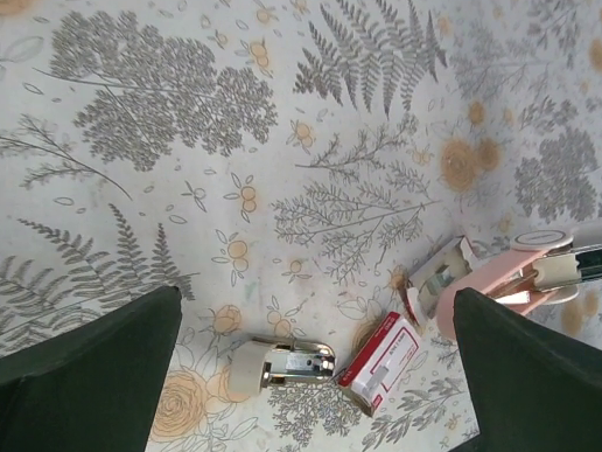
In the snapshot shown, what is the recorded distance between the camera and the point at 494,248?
15.91 inches

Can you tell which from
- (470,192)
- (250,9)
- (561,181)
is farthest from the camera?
(561,181)

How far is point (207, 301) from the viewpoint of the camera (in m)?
0.278

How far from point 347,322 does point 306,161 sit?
0.387ft

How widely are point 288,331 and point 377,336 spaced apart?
67mm

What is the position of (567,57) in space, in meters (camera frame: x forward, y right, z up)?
(0.478, 0.289, 0.182)

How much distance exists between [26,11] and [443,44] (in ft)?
1.000

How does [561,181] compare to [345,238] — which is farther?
[561,181]

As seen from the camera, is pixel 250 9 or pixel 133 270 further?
pixel 250 9

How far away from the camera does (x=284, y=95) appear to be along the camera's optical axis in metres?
0.311

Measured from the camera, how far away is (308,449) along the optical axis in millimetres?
304

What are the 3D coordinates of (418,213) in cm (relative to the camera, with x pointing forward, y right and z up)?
(36.3, 9.5, 1.0)

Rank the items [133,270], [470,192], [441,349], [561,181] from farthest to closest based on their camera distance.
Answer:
[561,181] → [470,192] → [441,349] → [133,270]

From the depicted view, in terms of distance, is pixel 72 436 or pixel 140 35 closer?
pixel 72 436

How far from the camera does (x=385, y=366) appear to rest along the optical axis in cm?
31.5

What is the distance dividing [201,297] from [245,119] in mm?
116

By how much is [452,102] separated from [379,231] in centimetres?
14.0

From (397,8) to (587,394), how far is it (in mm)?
358

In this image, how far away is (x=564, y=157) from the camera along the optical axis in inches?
18.30

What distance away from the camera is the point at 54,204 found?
0.243 metres

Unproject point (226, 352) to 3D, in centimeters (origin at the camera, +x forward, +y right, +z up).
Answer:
(28.1, -4.6, -7.8)

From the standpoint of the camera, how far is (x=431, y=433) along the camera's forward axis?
1.168ft

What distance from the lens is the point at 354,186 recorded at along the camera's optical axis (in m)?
0.334
